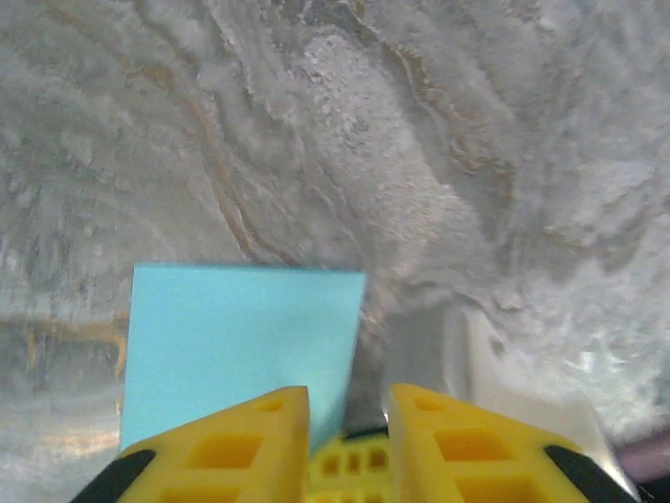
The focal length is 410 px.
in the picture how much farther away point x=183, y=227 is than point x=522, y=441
Something like 82 mm.
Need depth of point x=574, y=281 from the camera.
That's 337 mm.
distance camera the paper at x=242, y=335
I'd estimate 167 mm.
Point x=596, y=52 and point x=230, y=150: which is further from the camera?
Point x=596, y=52 is more distant.
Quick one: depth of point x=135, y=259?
I'd estimate 139 mm.
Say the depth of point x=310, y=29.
Roughly 163 mm from the viewpoint.
